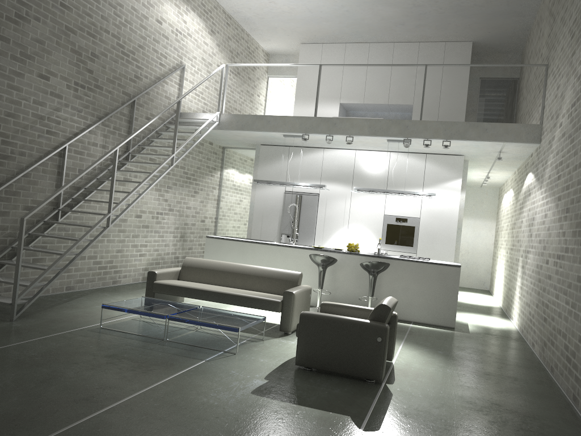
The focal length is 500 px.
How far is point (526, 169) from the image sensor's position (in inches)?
362

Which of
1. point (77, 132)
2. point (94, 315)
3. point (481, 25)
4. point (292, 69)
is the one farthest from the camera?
point (292, 69)

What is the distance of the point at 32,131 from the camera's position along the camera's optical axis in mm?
6575

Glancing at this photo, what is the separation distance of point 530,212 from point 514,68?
544 cm

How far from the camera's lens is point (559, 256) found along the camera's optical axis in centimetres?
570

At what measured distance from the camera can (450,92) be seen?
38.7 ft

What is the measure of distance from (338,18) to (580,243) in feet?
26.5

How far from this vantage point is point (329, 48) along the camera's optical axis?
12745 millimetres

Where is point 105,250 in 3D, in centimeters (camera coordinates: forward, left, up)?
(819, 301, -52)

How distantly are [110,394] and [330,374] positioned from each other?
1.98m

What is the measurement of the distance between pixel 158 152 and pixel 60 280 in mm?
3091

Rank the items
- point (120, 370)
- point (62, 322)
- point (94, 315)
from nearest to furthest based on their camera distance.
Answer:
point (120, 370) → point (62, 322) → point (94, 315)

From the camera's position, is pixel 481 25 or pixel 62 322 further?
pixel 481 25

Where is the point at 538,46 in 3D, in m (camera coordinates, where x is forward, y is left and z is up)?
(9.29, -4.57, 3.16)

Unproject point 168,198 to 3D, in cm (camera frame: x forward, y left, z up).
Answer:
(986, 238, 38)

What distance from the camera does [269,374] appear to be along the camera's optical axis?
14.7 ft

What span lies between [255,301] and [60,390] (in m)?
2.89

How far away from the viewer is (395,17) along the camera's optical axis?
10.8 meters

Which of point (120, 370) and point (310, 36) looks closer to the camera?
point (120, 370)

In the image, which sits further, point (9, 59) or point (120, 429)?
point (9, 59)

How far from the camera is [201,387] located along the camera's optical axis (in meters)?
3.98

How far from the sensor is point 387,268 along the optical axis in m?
8.11

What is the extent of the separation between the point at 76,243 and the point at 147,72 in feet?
12.7
